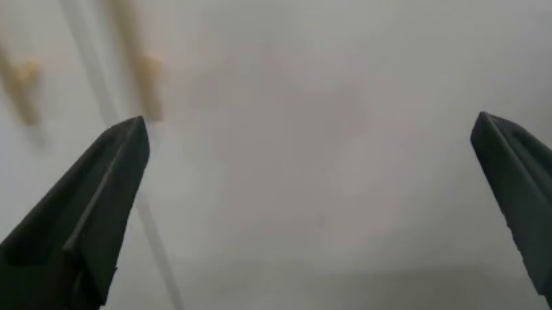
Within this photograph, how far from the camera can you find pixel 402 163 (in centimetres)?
32.3

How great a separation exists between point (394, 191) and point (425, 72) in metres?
0.11

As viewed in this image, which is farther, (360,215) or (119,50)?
(360,215)

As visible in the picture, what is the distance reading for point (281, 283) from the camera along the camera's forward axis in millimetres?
436

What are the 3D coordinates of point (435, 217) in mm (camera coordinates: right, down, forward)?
(137, 53, 372)

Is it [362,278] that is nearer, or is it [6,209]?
[6,209]

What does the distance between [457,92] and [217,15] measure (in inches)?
6.33

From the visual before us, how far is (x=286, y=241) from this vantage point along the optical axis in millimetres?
384

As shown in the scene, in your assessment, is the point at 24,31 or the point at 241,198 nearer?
the point at 24,31

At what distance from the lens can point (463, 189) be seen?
349 mm

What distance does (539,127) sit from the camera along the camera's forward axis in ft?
1.00

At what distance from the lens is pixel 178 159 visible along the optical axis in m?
0.31

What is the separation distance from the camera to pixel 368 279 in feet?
1.45

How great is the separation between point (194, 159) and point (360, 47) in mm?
137

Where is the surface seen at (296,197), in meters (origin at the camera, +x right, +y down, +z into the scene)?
(0.016, 0.032, 0.342)

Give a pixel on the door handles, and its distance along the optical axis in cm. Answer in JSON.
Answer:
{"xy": [128, 12], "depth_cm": 22.9}

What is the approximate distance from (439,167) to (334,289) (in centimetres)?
18.7

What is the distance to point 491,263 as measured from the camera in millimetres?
435
